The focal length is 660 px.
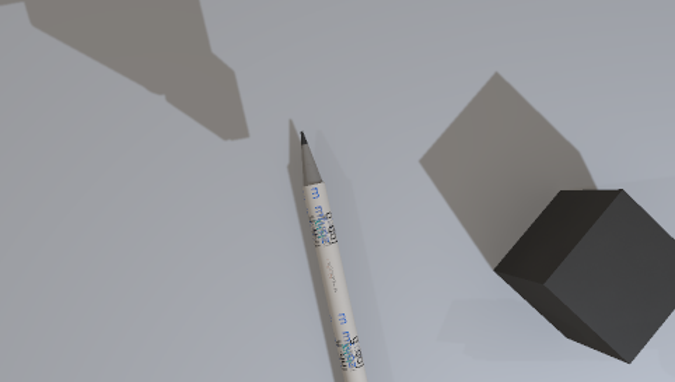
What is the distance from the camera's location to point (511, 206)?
0.940ft

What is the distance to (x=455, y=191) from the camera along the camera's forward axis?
28.2 cm

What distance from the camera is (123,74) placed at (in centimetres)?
26.0

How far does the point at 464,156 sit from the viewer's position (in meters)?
0.283

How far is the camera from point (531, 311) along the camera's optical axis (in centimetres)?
28.8

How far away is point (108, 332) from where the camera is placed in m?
0.258

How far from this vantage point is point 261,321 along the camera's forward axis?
26.8cm

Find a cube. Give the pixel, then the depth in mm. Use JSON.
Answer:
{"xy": [600, 270], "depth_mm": 243}

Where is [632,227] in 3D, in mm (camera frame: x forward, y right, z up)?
(245, 109, -14)

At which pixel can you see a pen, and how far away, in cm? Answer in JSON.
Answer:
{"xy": [339, 305], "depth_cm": 26.4}

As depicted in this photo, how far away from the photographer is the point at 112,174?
0.850 ft
